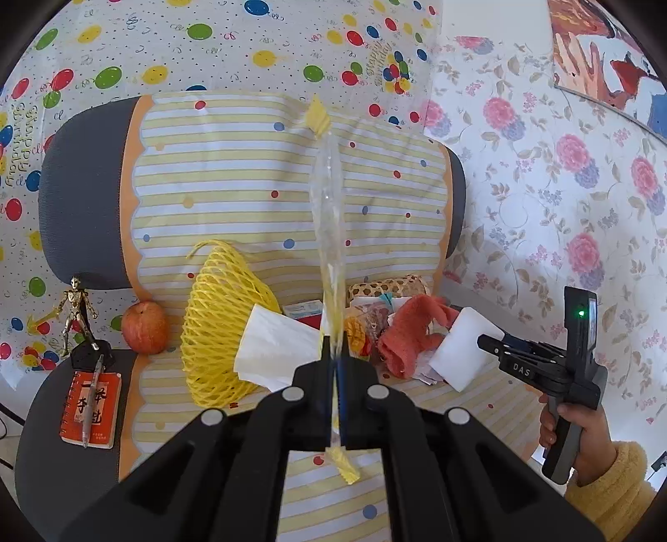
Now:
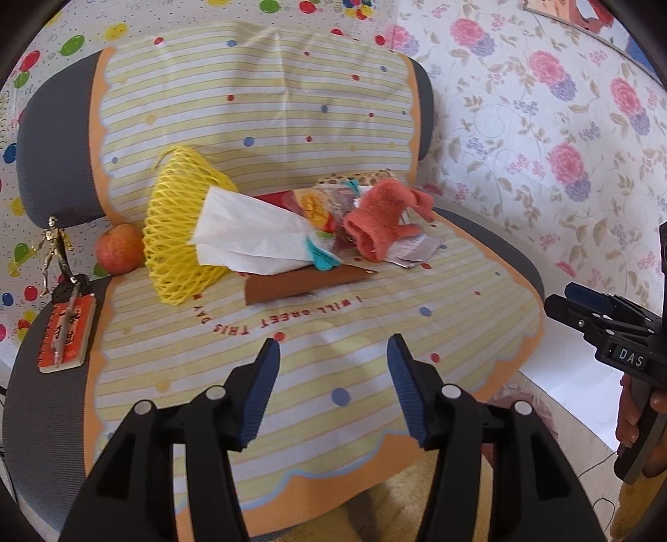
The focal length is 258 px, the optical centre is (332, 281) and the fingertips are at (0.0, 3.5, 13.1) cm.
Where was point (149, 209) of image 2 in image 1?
[189, 317]
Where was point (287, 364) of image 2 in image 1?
[326, 486]
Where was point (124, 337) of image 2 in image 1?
[157, 432]
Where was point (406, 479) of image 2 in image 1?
out of view
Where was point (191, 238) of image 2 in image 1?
[232, 356]
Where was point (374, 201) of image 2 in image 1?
[406, 317]
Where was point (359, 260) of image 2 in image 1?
[387, 377]
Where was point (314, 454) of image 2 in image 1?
out of view
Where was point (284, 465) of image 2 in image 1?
out of view
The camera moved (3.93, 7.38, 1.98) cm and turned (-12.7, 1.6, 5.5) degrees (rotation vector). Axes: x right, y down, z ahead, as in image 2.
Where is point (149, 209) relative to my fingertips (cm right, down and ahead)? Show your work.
Same point in image 1: (189, 317)
Lens distortion: too large to triangulate
Depth ≈ 21.0 cm
Right of the camera ≈ -18.9 cm
Down from the camera ≈ -7.4 cm
From the fingertips = (right, down, depth) − fingertips = (-18.9, -7.4, 21.0) − (0.0, 3.5, 13.1) = (-18.9, -10.9, 7.9) cm
Between the fingers? no
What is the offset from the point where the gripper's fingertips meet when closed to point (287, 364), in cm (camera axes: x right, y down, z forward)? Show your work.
Same point in image 1: (326, 486)
Lens distortion: too large to triangulate
Depth ≈ 19.0 cm
Right of the camera ≈ -3.5 cm
Down from the camera ≈ 6.4 cm
From the fingertips = (right, down, depth) − fingertips = (-3.5, 6.4, 19.0) − (0.0, 3.5, 13.1) = (-3.5, 2.9, 5.9) cm
Between the fingers? no
